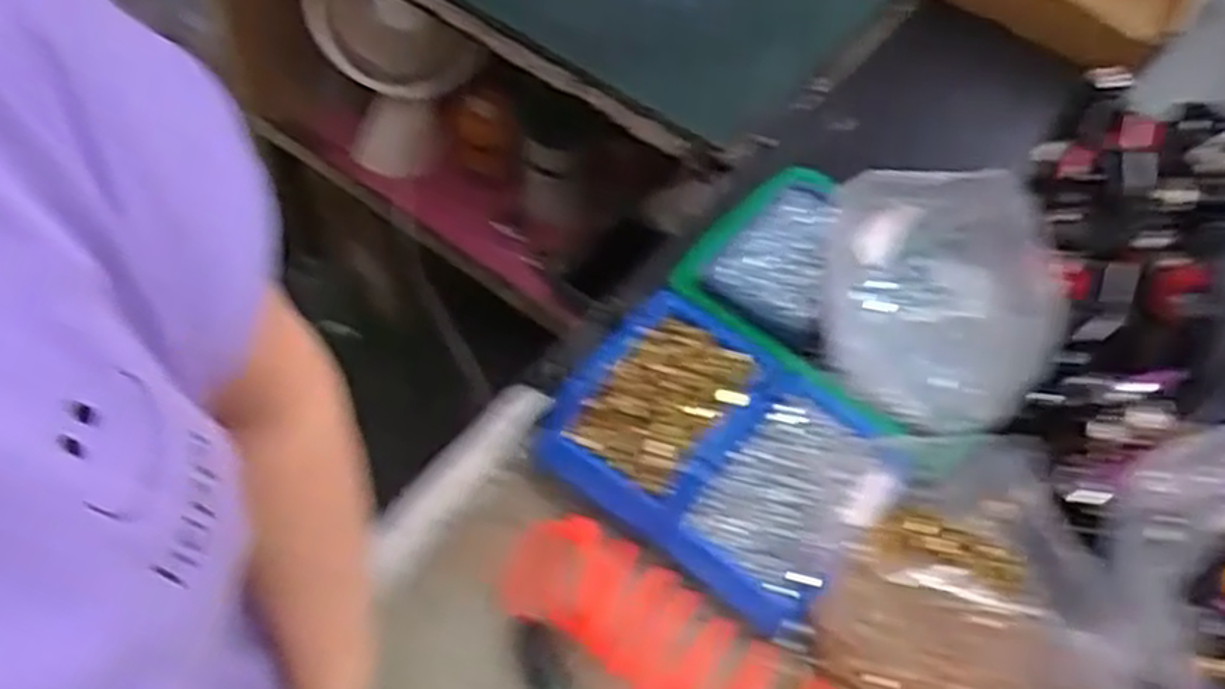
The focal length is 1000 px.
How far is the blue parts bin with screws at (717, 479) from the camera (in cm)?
69.8
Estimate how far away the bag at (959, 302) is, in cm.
69.7
